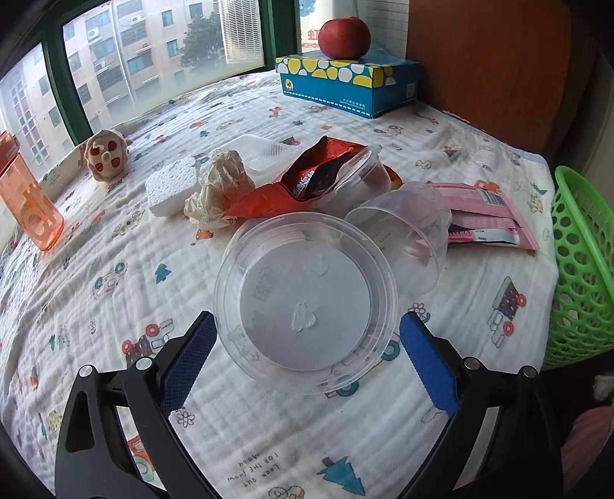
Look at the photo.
Determine the additional camera distance of the surface at [371, 61] over the surface at [146, 200]. Round it. Write numbers in words. -> four centimetres
Need to know if the surface at [230, 411] is further from the camera than the surface at [386, 175]. (yes/no) -> no
which is nearer, the surface at [373, 424] or the surface at [373, 138] -> the surface at [373, 424]
So is the surface at [260, 319] further from the camera than 22 centimetres, would you say? (yes/no) -> no
